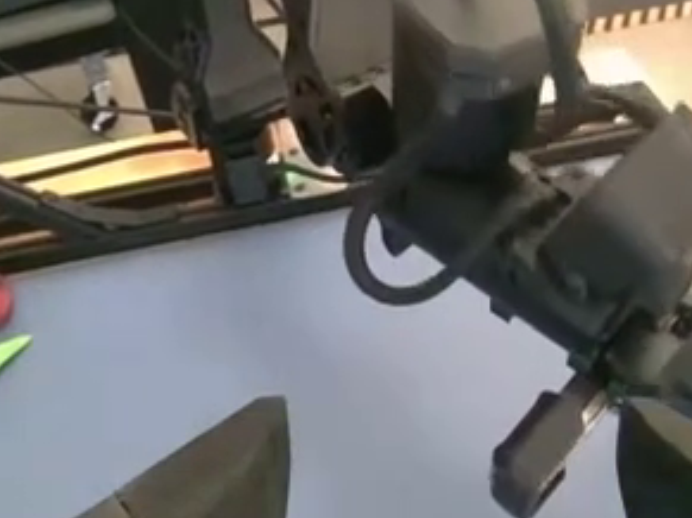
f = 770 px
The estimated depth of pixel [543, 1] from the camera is 24.7 cm.
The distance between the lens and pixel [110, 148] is 78.6 cm.
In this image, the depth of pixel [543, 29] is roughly 25.5 cm.
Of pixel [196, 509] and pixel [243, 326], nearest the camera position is pixel [196, 509].
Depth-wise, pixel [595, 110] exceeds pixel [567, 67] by 45.6 cm.
